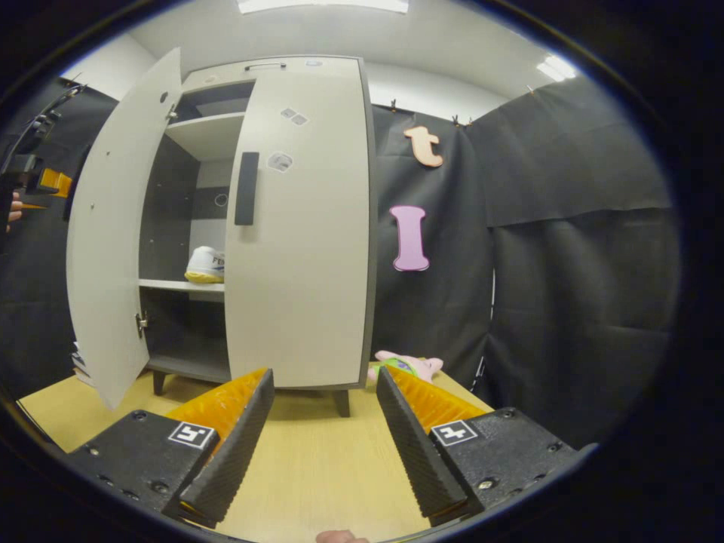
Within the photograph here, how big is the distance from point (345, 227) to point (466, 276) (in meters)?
0.810

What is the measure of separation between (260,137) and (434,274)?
34.30 inches

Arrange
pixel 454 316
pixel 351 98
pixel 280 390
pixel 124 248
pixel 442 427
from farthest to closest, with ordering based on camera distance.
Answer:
pixel 454 316 → pixel 280 390 → pixel 351 98 → pixel 124 248 → pixel 442 427

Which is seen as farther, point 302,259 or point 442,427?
point 302,259

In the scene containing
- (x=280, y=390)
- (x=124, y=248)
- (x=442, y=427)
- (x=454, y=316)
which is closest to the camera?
(x=442, y=427)

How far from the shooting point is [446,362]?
1.043 meters

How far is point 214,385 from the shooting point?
48.2 centimetres

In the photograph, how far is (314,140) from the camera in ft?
1.266

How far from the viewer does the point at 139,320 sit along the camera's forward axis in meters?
0.335

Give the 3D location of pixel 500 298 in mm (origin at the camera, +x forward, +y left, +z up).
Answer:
(1006, -666, -134)

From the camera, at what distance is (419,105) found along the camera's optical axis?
104.5 cm

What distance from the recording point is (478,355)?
3.486 ft

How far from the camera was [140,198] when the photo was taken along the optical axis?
1.075 ft

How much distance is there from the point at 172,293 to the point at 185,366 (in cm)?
25.6

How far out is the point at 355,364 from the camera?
1.406 ft

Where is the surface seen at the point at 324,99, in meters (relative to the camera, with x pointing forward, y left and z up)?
(0.389, 0.056, 0.422)

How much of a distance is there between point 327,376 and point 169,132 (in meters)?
0.768

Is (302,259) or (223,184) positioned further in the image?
(223,184)

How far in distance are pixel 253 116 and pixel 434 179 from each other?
872 millimetres

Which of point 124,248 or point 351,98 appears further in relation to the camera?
point 351,98

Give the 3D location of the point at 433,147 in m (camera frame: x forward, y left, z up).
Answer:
(1.033, -0.390, 0.699)

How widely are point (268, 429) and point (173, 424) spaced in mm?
448

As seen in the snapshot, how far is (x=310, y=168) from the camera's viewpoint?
1.268 feet
